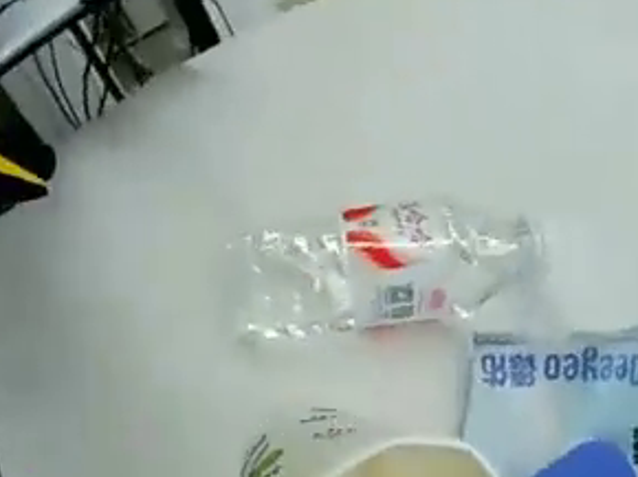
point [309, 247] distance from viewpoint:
21.8 centimetres
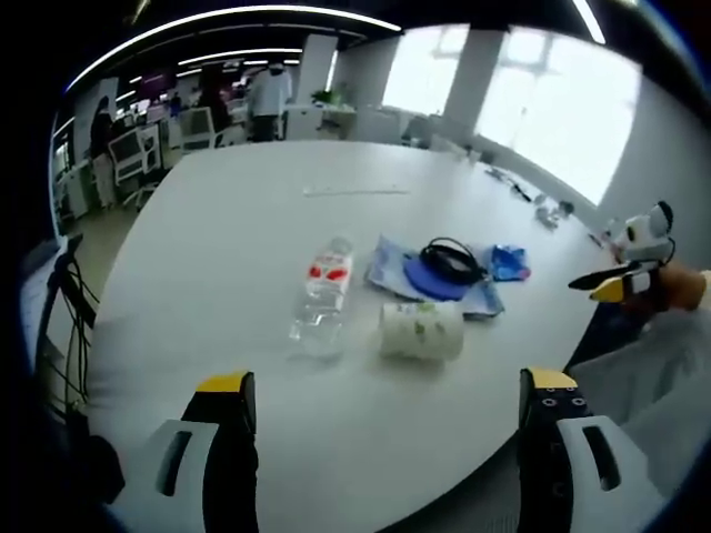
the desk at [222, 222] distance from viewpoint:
37.6 centimetres
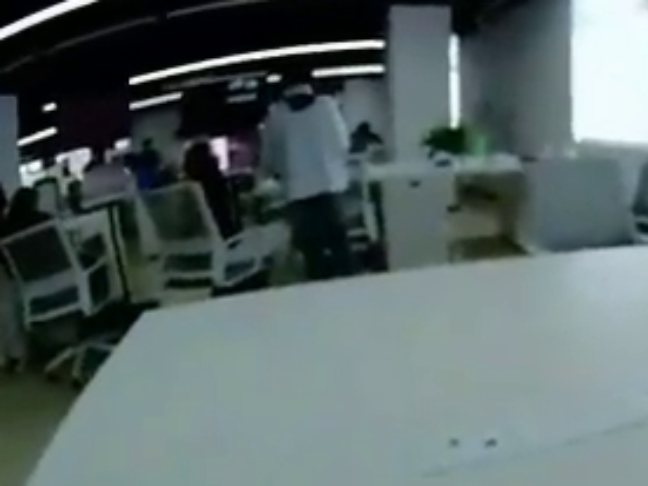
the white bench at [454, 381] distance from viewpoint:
52.8 centimetres
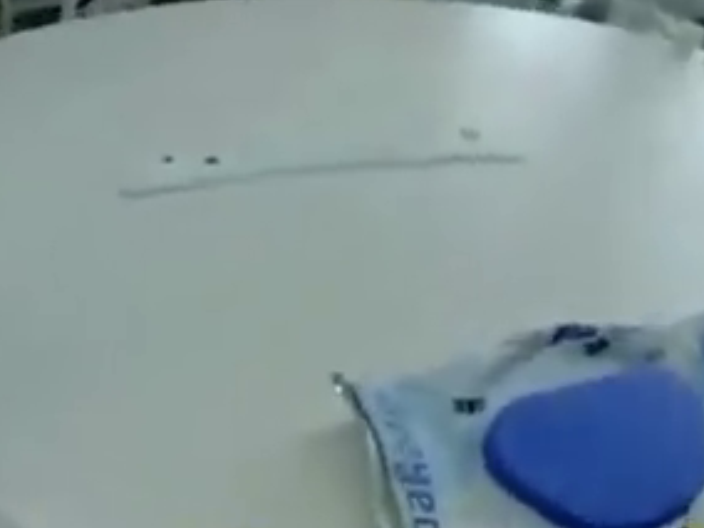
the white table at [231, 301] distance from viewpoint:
25.5 centimetres
